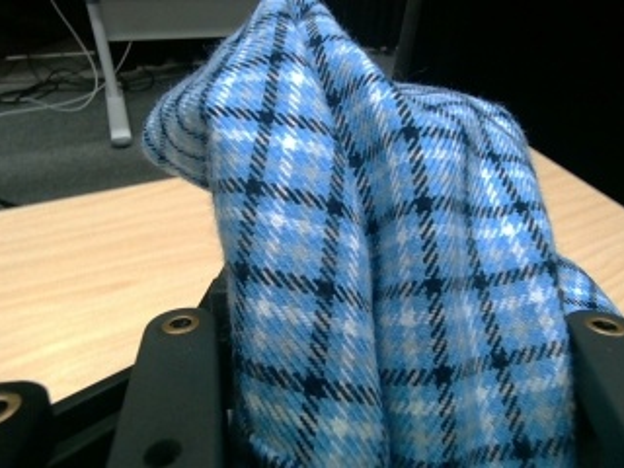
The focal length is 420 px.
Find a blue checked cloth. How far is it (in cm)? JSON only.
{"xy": [404, 285], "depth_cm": 6.0}
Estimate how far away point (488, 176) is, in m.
0.069
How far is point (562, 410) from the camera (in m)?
0.062
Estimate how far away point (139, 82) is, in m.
1.968
